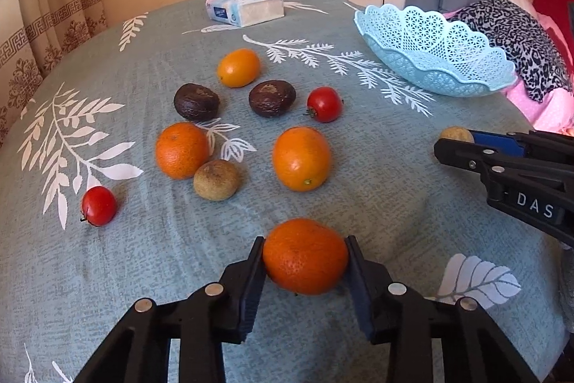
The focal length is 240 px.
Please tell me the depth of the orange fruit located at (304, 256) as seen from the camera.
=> 3.8 inches
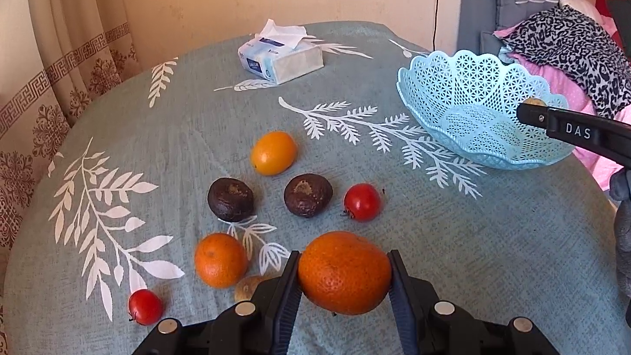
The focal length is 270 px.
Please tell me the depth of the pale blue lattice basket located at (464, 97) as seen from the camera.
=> 12.6 inches
